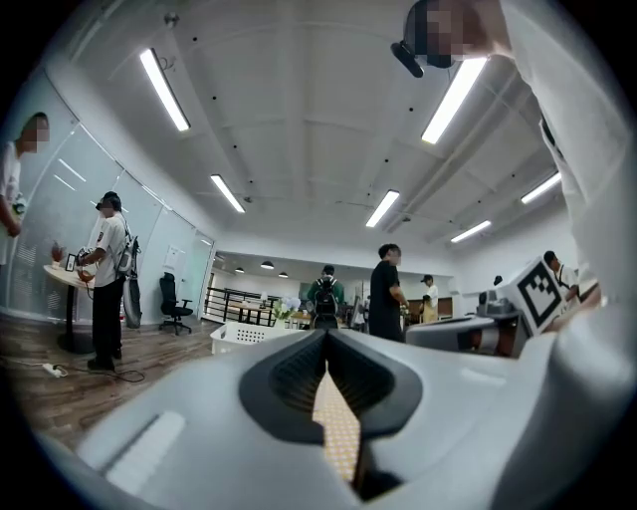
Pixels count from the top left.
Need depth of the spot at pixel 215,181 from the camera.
Measured from the camera, the spot at pixel 215,181 is 7.0 ft away.
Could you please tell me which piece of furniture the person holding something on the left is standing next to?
A round table
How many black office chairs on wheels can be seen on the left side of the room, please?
One
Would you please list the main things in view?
There are gripper jaws, a white basket, a round table, an office chair, a black and white square marker, ceiling lights and several people.
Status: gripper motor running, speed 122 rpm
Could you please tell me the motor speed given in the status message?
122 rpm
